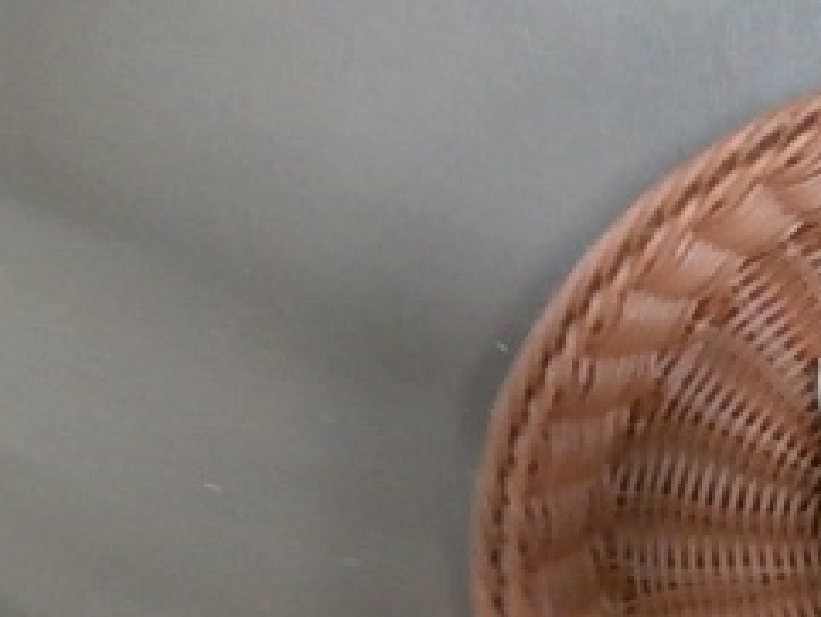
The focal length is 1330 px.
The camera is 43 centimetres above the table.
